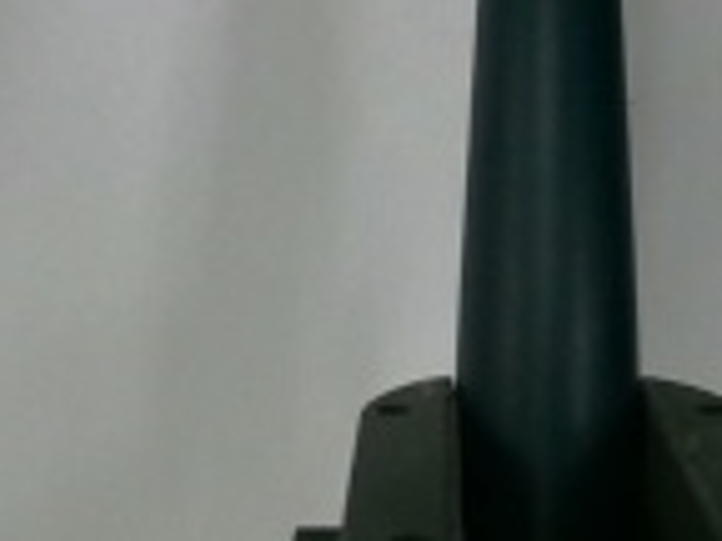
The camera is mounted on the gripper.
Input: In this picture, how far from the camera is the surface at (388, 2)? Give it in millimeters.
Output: 163 millimeters
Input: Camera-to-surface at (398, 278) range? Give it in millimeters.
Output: 159 millimeters
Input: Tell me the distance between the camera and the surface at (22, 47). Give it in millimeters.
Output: 162 millimeters
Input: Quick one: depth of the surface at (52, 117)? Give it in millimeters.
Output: 161 millimeters
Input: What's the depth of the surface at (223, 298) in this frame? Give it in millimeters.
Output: 158 millimeters
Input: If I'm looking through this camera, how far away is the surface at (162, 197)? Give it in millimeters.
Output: 160 millimeters
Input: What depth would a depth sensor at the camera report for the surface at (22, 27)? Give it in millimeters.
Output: 162 millimeters
